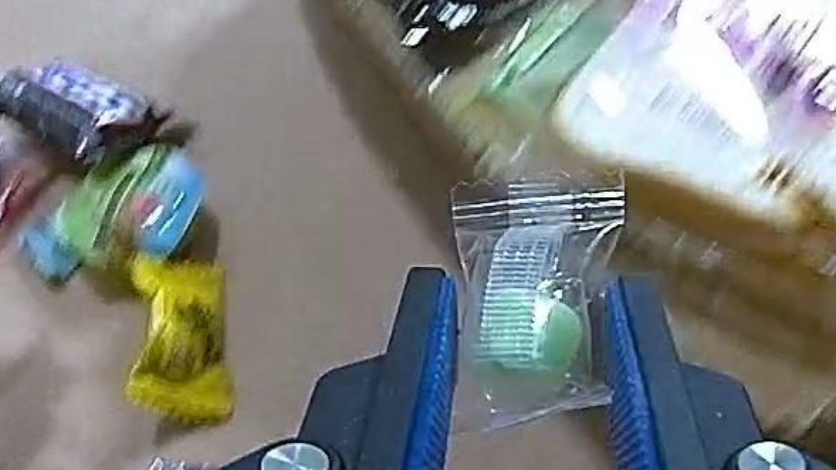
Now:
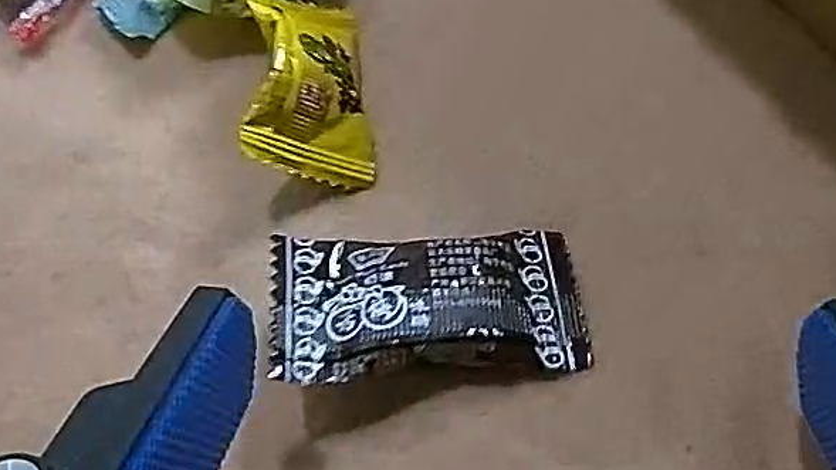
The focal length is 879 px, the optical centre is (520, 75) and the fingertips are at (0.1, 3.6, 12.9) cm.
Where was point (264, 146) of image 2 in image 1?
[145, 393]
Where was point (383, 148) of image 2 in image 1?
[238, 388]
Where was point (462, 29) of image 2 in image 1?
[300, 291]
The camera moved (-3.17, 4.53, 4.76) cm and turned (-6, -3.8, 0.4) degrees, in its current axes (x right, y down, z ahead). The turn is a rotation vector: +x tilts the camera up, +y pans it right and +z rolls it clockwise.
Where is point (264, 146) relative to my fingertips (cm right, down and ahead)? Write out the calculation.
Match in image 1: (145, 393)
Lens distortion: too large to triangulate
Depth by eye ≈ 15.8 cm
Right of the camera ≈ -4.8 cm
Down from the camera ≈ 1.3 cm
Offset = (right, down, depth) − fingertips = (-4.8, 1.3, 15.8) − (0.1, 3.6, 12.9) = (-4.9, -2.3, 2.9) cm
Would the fingertips close on that exact spot? no
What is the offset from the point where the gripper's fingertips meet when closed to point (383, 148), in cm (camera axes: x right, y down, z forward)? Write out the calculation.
Match in image 1: (238, 388)
Lens distortion: too large to triangulate
Depth by eye ≈ 17.2 cm
Right of the camera = (x − centre x) × depth ÷ focal length = (383 − 520) × 17.2 ÷ 879 = -2.7 cm
Down from the camera = (y − centre y) × depth ÷ focal length = (148 − 75) × 17.2 ÷ 879 = 1.4 cm
Offset = (right, down, depth) − fingertips = (-2.7, 1.4, 17.2) − (0.1, 3.6, 12.9) = (-2.8, -2.2, 4.3) cm
Would the fingertips close on that exact spot? no
